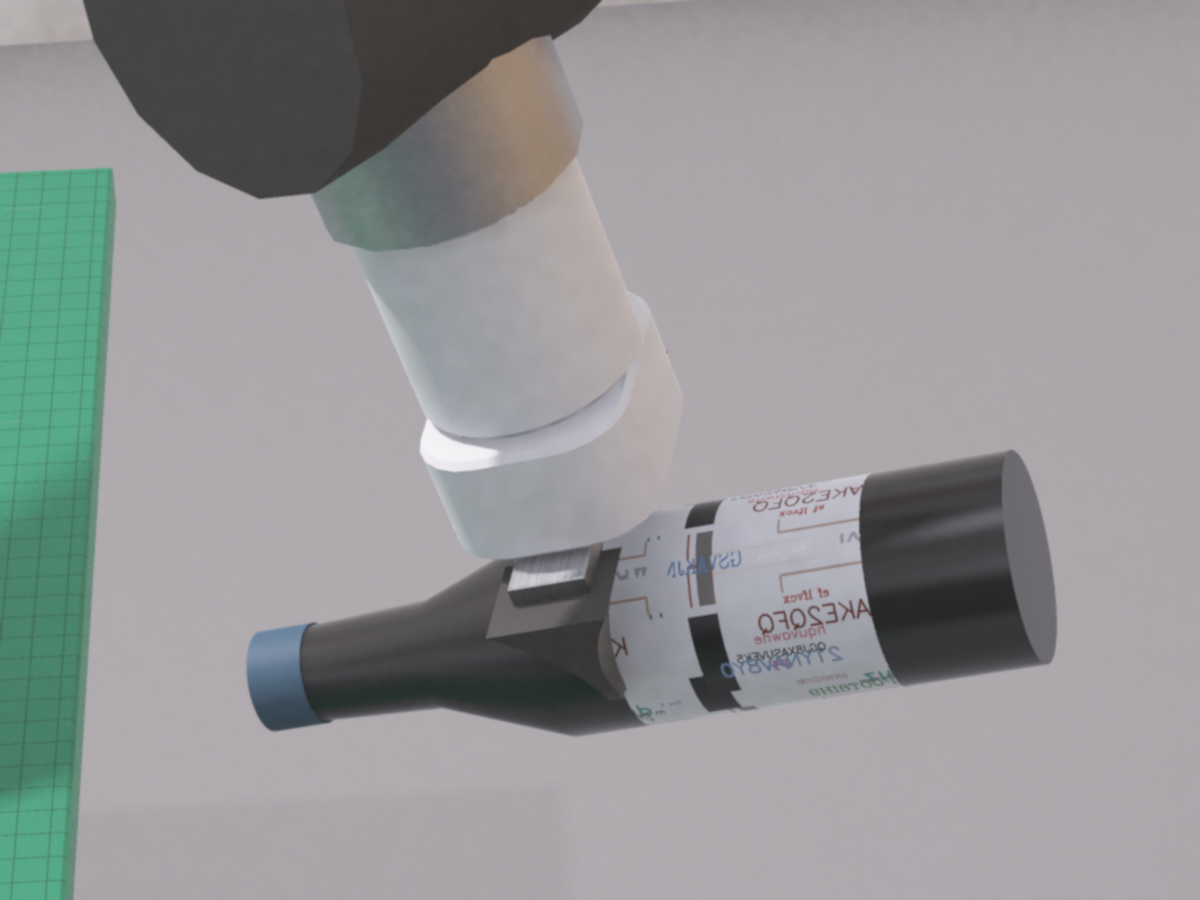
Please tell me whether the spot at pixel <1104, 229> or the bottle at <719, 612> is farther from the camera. The spot at pixel <1104, 229>.
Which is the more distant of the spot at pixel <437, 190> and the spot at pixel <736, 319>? The spot at pixel <736, 319>.
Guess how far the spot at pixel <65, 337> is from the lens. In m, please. 1.72 m.
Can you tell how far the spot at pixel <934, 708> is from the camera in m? 2.74 m.
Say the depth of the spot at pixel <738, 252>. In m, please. 3.26 m.
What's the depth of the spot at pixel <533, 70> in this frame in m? 0.86 m.
